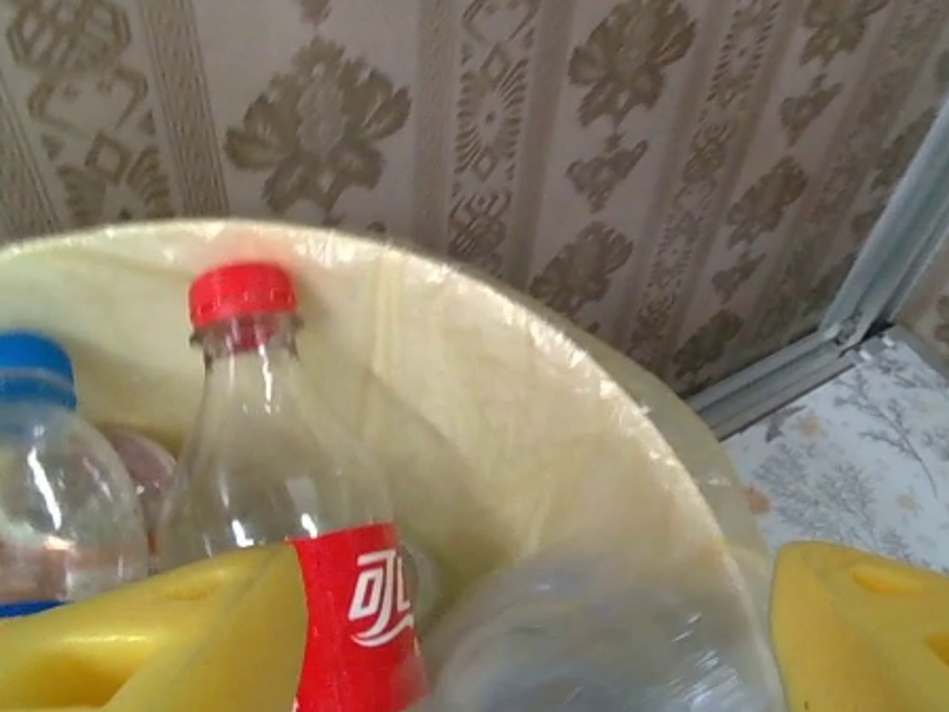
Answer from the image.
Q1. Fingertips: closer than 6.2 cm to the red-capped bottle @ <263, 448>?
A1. no

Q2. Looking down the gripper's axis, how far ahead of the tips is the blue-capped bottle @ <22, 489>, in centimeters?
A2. 10.4 cm

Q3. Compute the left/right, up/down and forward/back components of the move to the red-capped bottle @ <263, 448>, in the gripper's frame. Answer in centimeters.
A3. left 7.2 cm, down 6.5 cm, forward 10.9 cm

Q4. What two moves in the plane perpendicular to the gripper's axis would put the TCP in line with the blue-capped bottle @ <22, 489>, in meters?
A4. left 0.137 m, down 0.075 m

